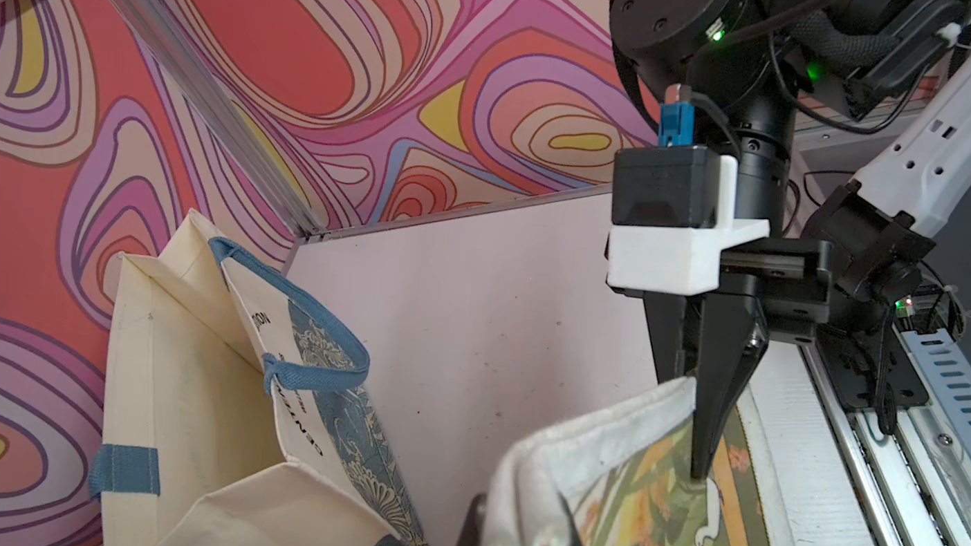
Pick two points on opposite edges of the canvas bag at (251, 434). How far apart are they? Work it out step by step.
Real size ~ 25.8 cm
Edges: (104, 414), (390, 454)
Apparent size = sqrt((390 - 104)**2 + (454 - 414)**2) = 289 px
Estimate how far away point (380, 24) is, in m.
0.607
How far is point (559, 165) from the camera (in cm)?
75.2
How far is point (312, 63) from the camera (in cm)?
64.9
